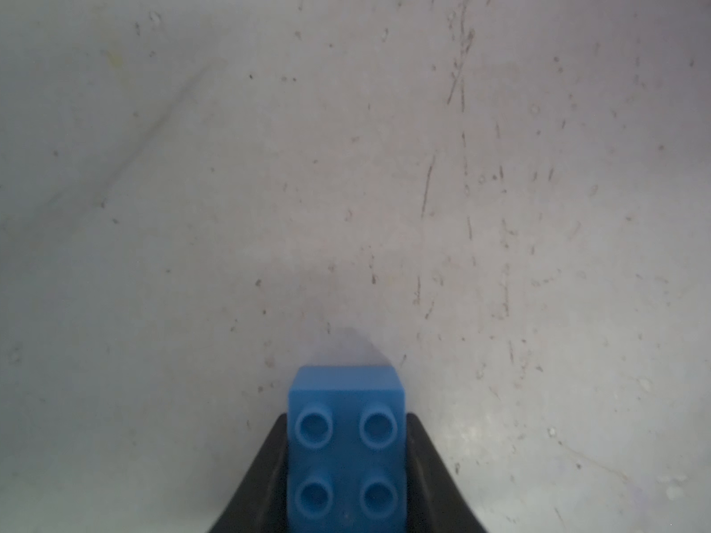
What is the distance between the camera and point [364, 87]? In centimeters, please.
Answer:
9.9 centimeters
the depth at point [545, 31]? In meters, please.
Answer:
0.102 meters
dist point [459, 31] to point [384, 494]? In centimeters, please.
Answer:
13.5 centimeters
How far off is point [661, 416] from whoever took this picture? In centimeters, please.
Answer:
10.4 centimeters
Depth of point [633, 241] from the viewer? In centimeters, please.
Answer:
10.4 centimeters
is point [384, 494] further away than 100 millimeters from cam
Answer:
no
